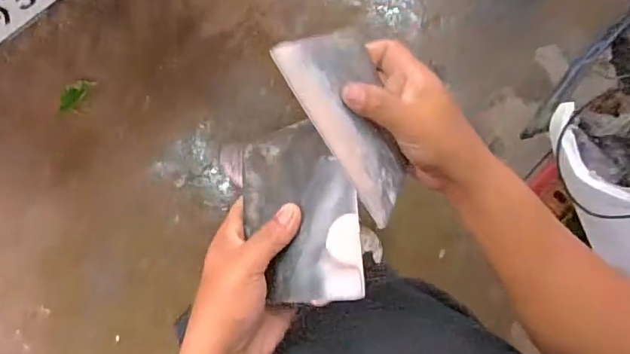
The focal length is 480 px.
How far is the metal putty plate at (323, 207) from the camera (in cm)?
35.7
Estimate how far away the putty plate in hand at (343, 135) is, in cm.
36.4
